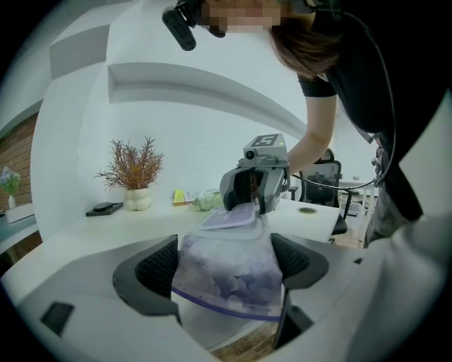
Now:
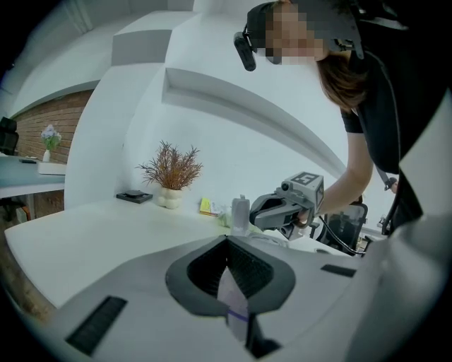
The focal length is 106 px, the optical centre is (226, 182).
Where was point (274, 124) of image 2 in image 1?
[233, 99]
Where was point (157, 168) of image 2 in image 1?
[117, 172]
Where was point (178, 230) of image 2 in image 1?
[151, 228]
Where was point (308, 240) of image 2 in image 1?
[291, 203]
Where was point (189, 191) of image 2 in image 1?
[157, 186]
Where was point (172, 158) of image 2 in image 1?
[128, 155]
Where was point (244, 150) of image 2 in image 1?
[206, 132]
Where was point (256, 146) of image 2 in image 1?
[218, 124]
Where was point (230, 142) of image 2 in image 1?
[190, 126]
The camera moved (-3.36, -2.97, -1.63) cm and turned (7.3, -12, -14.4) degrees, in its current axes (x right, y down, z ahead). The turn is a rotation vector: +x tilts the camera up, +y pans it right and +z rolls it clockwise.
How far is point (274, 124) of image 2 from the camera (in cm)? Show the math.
Match in image 1: (233, 99)
Lens distortion: too large to triangulate
Estimated depth ≈ 73.7 cm
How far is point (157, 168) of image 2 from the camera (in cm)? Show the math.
Match in image 1: (117, 172)
Lens distortion: too large to triangulate
Estimated depth ≈ 37.9 cm
